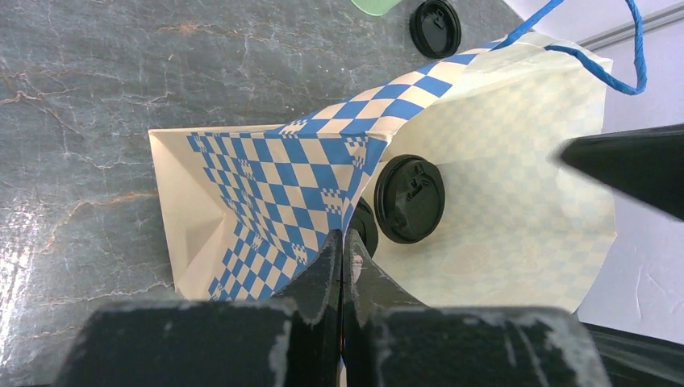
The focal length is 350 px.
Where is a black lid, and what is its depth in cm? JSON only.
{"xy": [409, 189], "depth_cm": 33.5}
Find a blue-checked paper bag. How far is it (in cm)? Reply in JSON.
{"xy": [499, 125], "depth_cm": 30.4}
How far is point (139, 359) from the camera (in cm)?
3.1
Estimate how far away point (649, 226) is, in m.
0.708
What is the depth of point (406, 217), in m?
0.330
